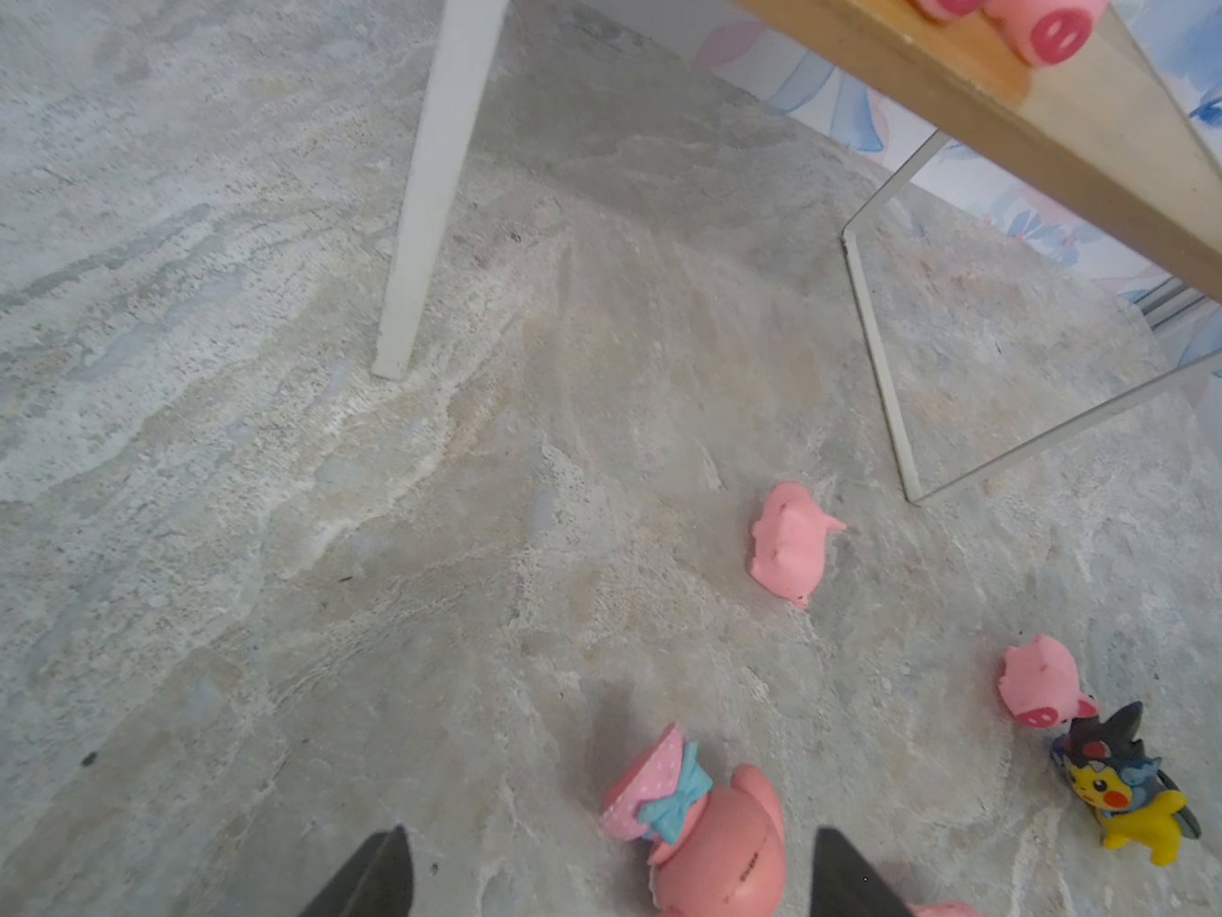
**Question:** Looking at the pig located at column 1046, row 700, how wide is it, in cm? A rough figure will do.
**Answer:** 4 centimeters

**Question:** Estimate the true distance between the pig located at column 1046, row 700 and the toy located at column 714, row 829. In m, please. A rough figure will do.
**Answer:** 0.20 meters

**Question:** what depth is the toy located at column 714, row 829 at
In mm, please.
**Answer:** 180 millimeters

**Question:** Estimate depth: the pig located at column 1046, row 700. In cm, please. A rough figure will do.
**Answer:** 28 centimeters

